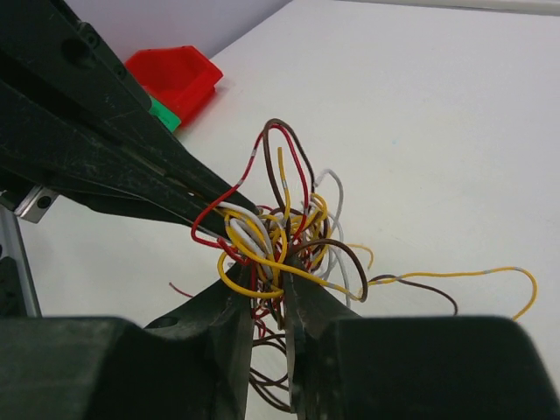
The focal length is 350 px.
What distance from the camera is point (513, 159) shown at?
31.9cm

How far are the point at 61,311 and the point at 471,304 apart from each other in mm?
411

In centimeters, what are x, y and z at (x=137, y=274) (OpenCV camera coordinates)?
(-16.0, 6.9, 38.2)

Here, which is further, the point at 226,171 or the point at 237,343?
the point at 226,171

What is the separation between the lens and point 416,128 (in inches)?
15.23

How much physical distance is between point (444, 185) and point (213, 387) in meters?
0.318

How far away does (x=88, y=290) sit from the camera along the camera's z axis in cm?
39.2

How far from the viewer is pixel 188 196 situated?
0.410 ft

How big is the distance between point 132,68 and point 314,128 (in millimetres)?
391

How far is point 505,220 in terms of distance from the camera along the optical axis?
0.932 ft

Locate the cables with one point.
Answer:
[289, 227]

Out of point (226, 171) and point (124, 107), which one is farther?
point (226, 171)

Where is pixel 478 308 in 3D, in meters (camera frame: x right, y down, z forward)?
(0.142, 0.070, 0.248)

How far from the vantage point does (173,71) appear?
2.020 feet

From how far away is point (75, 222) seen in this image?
0.488 meters

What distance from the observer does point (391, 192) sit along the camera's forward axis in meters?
0.340

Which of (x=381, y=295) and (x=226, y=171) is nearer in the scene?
(x=381, y=295)

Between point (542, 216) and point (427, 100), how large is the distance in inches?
7.71
